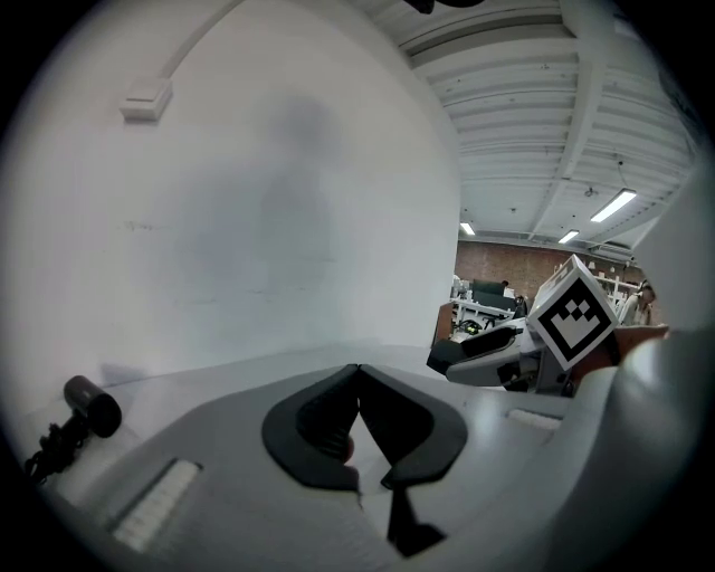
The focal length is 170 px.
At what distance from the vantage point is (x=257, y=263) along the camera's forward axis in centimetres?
35.6

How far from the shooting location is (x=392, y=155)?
0.614 meters

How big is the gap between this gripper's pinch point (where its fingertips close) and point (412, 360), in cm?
43.5

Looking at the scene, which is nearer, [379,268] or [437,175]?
[379,268]

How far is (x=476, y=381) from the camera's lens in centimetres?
14.6

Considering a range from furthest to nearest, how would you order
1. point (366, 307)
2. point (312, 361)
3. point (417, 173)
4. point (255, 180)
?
point (417, 173)
point (366, 307)
point (312, 361)
point (255, 180)

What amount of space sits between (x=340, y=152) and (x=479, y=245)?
227.19 inches

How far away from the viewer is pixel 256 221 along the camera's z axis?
1.103 ft

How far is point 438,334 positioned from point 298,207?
1.445 m

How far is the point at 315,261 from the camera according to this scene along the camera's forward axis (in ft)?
1.522

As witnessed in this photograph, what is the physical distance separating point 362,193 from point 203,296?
54.4 centimetres

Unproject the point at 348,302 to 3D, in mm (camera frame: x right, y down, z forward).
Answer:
(-32, 59, 575)

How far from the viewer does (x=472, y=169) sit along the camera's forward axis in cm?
193.8

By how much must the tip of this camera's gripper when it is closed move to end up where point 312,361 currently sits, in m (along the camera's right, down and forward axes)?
(-0.128, 0.150, 0.308)

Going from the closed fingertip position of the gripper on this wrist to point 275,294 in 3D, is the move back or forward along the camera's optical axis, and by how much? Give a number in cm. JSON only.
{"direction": "forward", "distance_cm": 28.8}

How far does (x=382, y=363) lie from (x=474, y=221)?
16.977 ft

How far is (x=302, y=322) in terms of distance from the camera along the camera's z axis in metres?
0.464

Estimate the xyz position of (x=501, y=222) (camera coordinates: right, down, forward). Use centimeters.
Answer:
(384.1, -166.9, 354.7)

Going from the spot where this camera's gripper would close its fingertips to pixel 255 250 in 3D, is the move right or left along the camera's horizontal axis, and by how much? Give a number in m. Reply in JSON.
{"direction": "left", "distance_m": 0.241}

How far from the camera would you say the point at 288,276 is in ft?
1.366

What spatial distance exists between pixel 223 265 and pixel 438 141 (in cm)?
148.1

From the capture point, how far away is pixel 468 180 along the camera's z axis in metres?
2.251

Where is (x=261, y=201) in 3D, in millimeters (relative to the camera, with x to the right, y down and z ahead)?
(-219, -192, 334)

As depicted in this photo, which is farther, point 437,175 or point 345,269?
point 437,175

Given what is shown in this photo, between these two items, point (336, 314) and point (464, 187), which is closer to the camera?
point (336, 314)

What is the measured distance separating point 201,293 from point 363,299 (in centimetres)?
49.6

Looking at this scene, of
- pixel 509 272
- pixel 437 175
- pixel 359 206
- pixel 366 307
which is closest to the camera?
pixel 359 206
